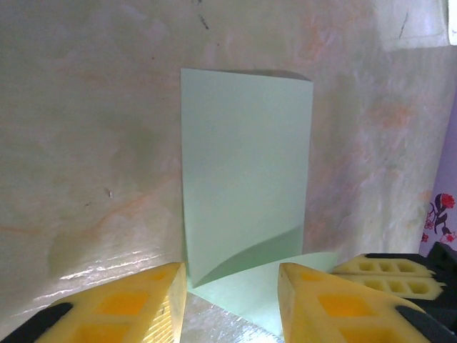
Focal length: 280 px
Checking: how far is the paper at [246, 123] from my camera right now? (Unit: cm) The camera is 14.3cm from the paper at [246, 123].
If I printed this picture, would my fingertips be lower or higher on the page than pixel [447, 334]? The fingertips are higher in the picture.
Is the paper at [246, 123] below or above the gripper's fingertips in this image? In the image, the paper at [246, 123] is above the gripper's fingertips.
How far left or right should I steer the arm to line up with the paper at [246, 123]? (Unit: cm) It's 0.7cm to the right.
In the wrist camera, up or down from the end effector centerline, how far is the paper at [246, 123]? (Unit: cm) Should be 2.4cm up.
